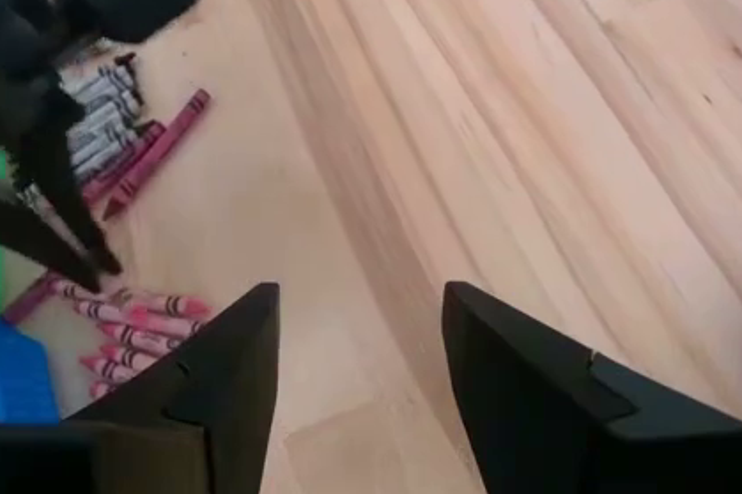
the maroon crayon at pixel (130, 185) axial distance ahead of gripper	210 mm
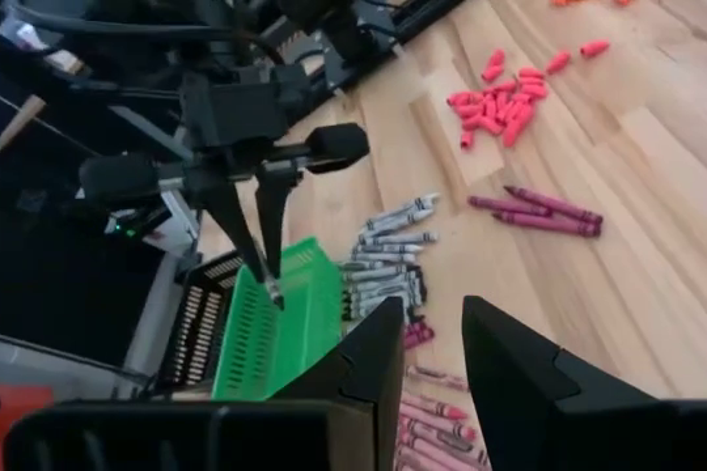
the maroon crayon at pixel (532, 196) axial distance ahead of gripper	251 mm
